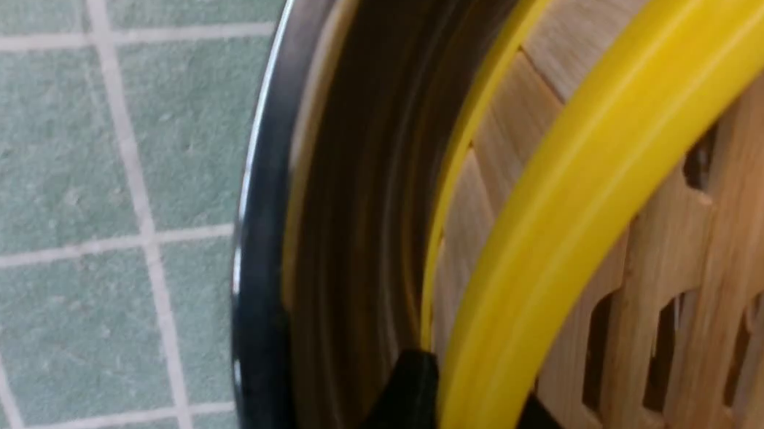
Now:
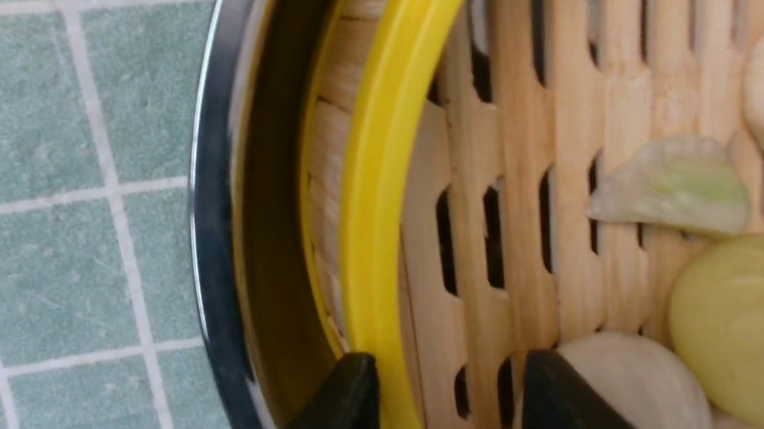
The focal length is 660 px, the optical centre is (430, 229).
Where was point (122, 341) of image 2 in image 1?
[154, 402]
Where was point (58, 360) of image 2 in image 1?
[84, 421]
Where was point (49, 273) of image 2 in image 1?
[76, 328]
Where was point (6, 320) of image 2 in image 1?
[29, 378]
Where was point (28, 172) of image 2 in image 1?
[55, 219]
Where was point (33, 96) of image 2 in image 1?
[64, 137]
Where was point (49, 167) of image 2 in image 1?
[79, 213]
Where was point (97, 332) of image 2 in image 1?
[126, 391]
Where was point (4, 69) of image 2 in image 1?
[32, 107]
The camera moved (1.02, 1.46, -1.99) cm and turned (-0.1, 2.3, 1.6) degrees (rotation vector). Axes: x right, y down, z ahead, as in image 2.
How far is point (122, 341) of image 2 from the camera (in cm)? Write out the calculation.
Same point in image 1: (154, 402)
Lens distortion: small
Without the rotation = (154, 402) rotated by (0.1, -2.3, -1.6) degrees = (128, 412)
Disparity in y = 412 - 341 = 71 px
Pixels from centre = 412 - 229 = 183 px
Depth = (focal length * move down - pixels from centre * move ahead) / disparity = (660 * 1.46 - 183 * (-1.99)) / 71 = (963.6 - (-364.17)) / 71 = 1327.77 / 71 = 18.7 cm
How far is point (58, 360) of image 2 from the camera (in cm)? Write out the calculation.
Same point in image 1: (84, 421)
Lens distortion: small
Without the rotation = (84, 421) rotated by (0.1, -2.3, -1.6) degrees = (55, 434)
Disparity in y = 434 - 360 = 74 px
Pixels from centre = 434 - 229 = 205 px
Depth = (focal length * move down - pixels from centre * move ahead) / disparity = (660 * 1.46 - 205 * (-1.99)) / 74 = (963.6 - (-407.95)) / 74 = 1371.55 / 74 = 18.5 cm
